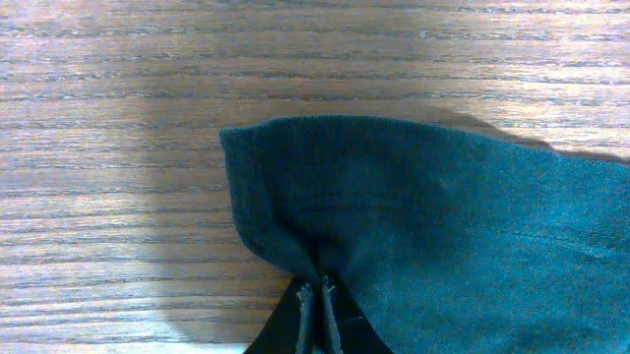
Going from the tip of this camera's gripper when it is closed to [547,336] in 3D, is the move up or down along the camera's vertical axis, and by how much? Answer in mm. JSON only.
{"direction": "down", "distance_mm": 20}

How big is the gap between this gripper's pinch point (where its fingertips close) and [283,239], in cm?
1.8

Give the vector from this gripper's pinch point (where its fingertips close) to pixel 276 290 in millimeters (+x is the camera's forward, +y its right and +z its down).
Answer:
(2, -11, 1)

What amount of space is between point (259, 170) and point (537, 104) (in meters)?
0.084

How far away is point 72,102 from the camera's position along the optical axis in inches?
3.41

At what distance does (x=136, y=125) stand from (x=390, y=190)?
7.5cm

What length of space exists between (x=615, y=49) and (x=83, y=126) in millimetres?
154

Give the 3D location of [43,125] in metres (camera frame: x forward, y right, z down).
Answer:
(0.087, -0.075, -0.014)

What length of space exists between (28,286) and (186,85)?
0.250 ft

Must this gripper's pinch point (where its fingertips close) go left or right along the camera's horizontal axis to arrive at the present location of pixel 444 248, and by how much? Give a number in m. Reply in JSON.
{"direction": "right", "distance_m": 0.040}

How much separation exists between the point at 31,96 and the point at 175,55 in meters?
0.041

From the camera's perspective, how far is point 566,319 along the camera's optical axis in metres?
0.105

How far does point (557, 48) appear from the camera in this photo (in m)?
0.091

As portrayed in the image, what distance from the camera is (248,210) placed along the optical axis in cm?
9.3

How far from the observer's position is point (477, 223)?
9.8 cm

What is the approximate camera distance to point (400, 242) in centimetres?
9.8

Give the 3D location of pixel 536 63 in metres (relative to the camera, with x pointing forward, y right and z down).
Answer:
(0.092, 0.064, -0.033)

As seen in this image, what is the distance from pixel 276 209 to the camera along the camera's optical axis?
0.094 metres

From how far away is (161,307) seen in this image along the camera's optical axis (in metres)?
0.097

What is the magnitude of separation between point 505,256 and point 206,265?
0.093 m

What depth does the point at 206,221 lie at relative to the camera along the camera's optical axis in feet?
0.306

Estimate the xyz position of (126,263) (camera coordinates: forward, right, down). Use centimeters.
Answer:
(9.4, -5.6, 2.5)
